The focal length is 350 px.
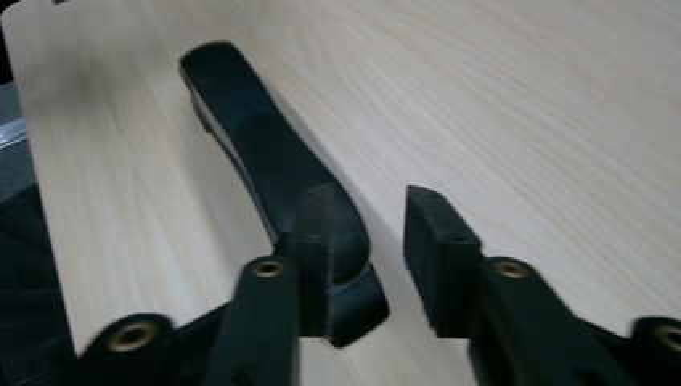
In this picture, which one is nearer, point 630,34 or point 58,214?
point 58,214

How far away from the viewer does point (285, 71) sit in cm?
31.3

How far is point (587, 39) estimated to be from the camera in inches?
12.18

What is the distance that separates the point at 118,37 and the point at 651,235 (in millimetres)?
480

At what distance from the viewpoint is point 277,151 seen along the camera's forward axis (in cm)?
21.4

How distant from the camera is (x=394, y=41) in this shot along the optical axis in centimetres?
32.3

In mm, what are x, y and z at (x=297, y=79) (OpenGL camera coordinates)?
(-37, 99, -307)

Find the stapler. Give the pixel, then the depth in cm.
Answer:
(265, 151), 21.4 cm

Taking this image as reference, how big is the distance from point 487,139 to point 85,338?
30.1 centimetres

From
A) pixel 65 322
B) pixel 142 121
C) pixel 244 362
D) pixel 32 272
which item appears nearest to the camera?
pixel 244 362

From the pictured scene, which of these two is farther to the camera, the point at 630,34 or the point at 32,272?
the point at 630,34

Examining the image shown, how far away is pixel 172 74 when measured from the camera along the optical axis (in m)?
0.32

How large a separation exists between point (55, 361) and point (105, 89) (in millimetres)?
227

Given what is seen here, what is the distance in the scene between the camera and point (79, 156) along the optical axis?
0.921ft

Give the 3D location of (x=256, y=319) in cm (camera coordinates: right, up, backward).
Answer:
(-1.4, -2.1, -5.8)

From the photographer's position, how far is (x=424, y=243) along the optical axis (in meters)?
0.09

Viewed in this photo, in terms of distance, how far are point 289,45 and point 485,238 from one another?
0.24m

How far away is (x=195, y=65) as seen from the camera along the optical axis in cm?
25.3
